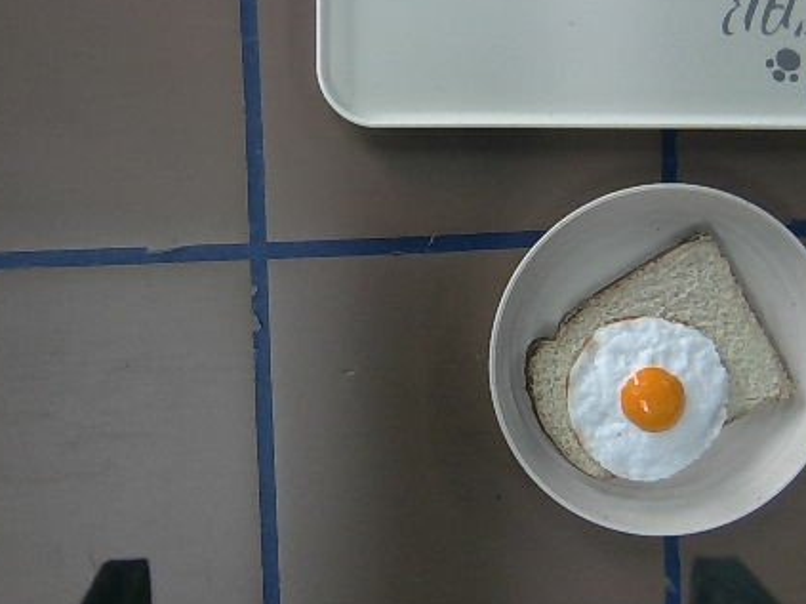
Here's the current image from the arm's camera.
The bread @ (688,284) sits 38 cm from the gripper's fingertips.
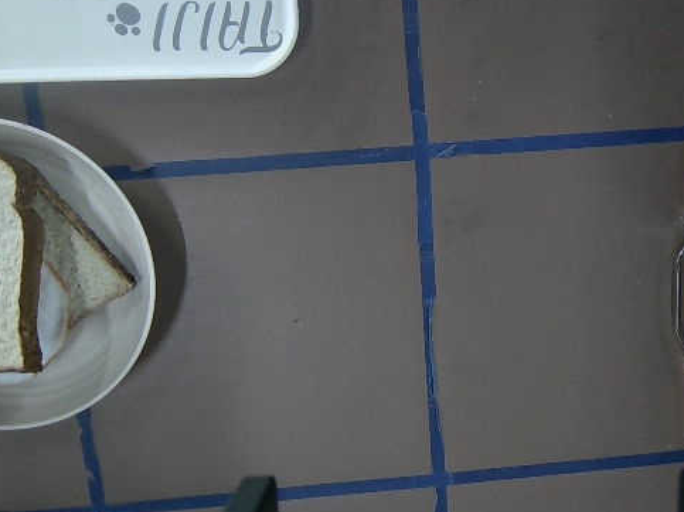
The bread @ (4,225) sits 36 cm from the gripper's fingertips.
